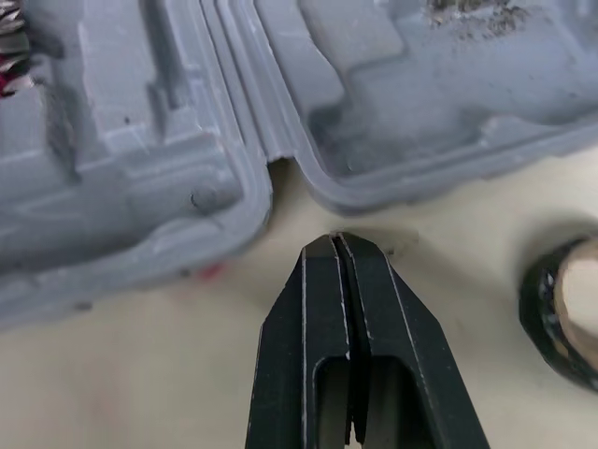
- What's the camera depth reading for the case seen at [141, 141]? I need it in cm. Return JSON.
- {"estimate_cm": 10.0}
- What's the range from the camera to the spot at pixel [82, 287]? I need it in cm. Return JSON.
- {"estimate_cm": 8.4}
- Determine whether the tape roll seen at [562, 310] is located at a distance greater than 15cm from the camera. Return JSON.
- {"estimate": false}
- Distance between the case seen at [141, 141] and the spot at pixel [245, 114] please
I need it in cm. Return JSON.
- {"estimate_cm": 2.9}
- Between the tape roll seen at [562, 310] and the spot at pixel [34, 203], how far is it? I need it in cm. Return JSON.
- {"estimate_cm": 13.9}
